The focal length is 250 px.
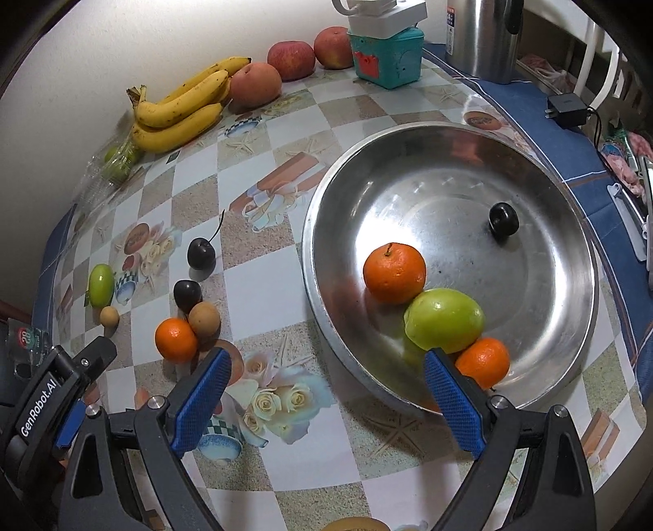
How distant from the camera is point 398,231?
18.1 cm

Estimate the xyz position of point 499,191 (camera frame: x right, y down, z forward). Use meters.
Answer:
(0.156, -0.080, 0.174)

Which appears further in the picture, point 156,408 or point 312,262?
point 312,262

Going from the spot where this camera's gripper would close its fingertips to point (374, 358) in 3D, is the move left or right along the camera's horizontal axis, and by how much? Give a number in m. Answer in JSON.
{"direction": "right", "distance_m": 0.028}

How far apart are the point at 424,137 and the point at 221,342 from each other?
0.24m

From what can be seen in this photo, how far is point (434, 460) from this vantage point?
0.12m

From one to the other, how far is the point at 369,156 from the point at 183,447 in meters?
0.21

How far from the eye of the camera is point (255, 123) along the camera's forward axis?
0.847 feet

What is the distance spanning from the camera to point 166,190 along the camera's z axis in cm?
25.2

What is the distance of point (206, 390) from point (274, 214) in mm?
159

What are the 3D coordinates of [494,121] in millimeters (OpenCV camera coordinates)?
(201, -189, 201)

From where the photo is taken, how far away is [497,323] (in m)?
0.14

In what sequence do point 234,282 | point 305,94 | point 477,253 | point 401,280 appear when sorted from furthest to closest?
point 305,94 → point 234,282 → point 477,253 → point 401,280

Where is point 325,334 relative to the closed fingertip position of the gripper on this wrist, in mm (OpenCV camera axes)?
(-1, -7, 6)

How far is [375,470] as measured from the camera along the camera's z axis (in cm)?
13.0

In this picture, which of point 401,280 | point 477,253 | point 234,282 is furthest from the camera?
point 234,282

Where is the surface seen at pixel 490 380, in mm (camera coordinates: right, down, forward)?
(92, 55, 109)

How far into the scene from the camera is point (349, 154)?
0.17m

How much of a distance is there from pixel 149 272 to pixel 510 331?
0.33m

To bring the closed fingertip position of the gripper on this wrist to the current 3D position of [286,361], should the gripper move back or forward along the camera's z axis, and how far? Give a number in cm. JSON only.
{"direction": "forward", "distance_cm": 3.7}

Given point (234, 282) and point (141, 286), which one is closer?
point (234, 282)

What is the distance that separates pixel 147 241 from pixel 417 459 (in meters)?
0.33

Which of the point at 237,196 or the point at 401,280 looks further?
the point at 237,196

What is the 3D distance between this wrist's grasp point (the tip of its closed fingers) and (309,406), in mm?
54

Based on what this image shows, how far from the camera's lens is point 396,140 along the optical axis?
178 mm

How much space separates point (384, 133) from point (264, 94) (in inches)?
7.68

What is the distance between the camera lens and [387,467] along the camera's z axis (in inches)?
5.07
